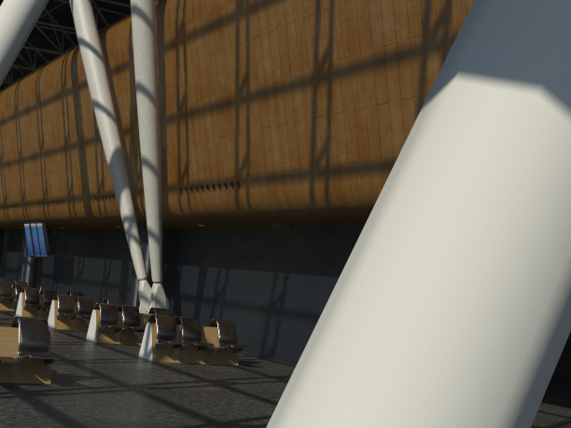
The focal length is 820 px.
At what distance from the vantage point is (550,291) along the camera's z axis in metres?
0.45

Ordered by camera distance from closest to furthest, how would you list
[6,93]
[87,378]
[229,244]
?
[87,378] < [229,244] < [6,93]

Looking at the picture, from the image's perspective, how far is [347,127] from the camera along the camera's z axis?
45.9 ft

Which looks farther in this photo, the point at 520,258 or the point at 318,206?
the point at 318,206

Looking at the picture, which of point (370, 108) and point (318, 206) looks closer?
point (370, 108)

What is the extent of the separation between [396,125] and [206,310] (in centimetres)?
1013

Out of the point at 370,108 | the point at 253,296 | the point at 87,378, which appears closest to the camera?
the point at 87,378

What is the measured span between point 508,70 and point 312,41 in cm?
1436

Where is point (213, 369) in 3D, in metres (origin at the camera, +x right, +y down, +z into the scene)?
(-1.33, 2.88, 15.00)

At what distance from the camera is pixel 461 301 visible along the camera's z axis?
44cm

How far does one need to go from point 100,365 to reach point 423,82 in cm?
695

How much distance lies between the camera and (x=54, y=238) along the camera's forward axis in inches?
1175

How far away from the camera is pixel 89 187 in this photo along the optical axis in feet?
80.5

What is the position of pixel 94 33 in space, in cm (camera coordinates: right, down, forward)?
(-502, -474, 2174)

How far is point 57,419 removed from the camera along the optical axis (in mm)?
8472

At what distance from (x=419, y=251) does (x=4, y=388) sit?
10514mm

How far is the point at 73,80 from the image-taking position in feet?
80.4

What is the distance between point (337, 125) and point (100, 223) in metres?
13.1

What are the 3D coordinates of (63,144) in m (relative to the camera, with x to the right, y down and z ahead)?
(-7.03, -2.22, 25.93)

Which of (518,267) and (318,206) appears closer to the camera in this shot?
(518,267)

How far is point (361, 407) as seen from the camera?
16.7 inches

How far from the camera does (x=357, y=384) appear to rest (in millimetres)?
432

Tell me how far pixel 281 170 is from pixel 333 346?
15.4 metres
